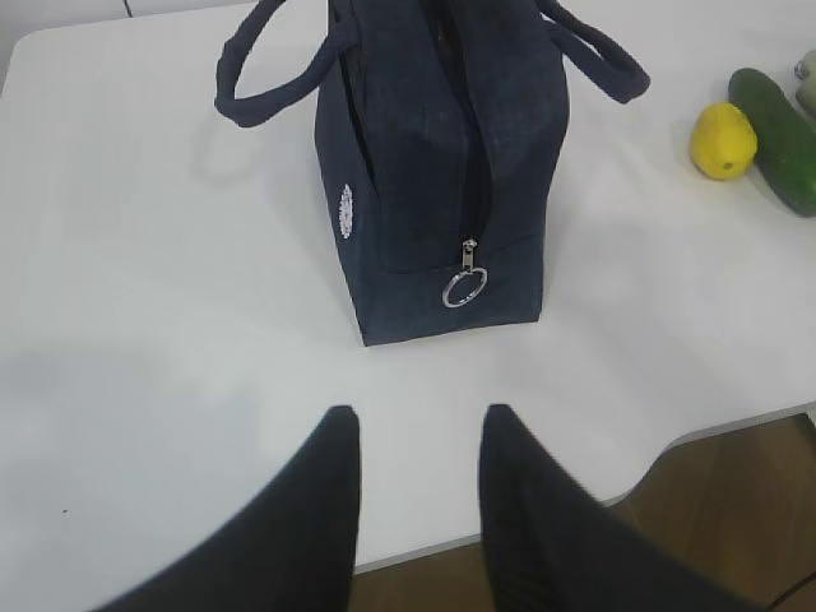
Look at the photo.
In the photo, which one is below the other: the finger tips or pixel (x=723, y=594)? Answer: Pixel (x=723, y=594) appears below the finger tips in the photo.
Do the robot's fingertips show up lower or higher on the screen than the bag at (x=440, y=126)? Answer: The robot's fingertips are lower in the image.
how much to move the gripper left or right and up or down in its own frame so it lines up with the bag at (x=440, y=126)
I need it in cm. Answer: Go 1cm to the right and 4cm up.
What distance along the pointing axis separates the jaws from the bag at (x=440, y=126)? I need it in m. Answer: 0.20m forward.
